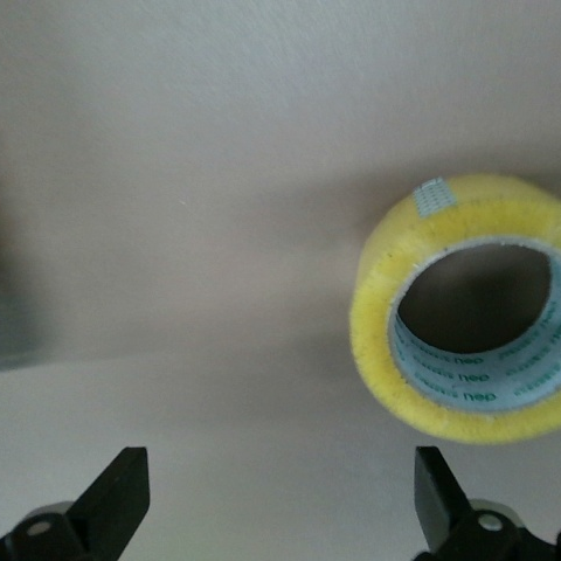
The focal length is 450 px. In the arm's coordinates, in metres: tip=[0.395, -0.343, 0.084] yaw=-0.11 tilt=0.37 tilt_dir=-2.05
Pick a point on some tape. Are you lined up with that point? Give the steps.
Tape: pixel (494, 223)
Where the gripper would land: (314, 330)
Offset right in the picture: about 0.071 m
Offset up in the picture: about 0.077 m
Picture right, in the arm's axes = (cos(yaw), sin(yaw)) = (cos(-0.11), sin(-0.11)) = (0.994, -0.110)
Picture up, in the arm's axes = (-sin(yaw), cos(yaw)) = (0.110, 0.994)
Move = offset right * picture right + offset up * picture up = 0.071 * (0.994, -0.110) + 0.077 * (0.110, 0.994) = (0.079, 0.069) m
New position = tip + move = (0.395, -0.343) + (0.079, 0.069) = (0.474, -0.274) m
Length of the move = sqrt(0.079^2 + 0.069^2) = 0.105 m
Lined up (within 0.02 m)? 0.105 >= 0.02, so no
